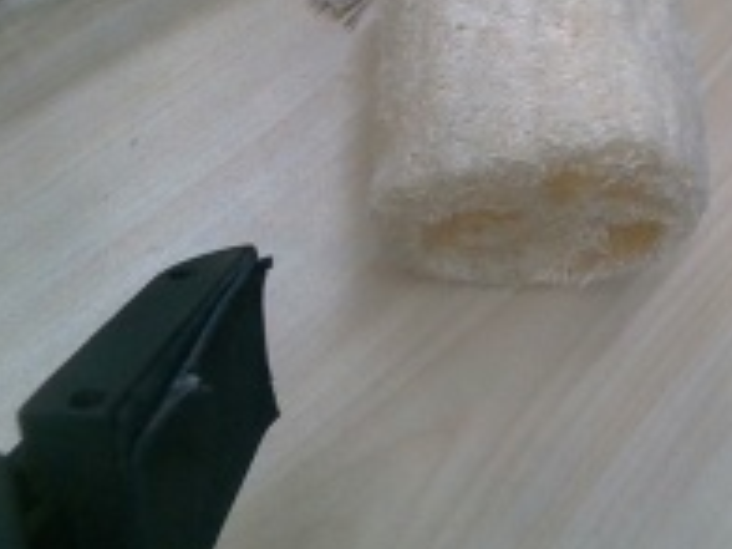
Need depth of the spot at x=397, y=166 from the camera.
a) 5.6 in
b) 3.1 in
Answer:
a
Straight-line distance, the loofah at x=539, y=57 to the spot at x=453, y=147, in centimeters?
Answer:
2.1 cm
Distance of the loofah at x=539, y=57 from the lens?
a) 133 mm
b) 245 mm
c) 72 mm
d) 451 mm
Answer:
a
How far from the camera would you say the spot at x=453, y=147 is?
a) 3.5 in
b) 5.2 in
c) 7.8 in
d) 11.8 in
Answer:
b
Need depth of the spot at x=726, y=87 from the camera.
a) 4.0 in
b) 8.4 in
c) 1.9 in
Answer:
b
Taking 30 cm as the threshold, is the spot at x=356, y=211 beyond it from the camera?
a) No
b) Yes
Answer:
a
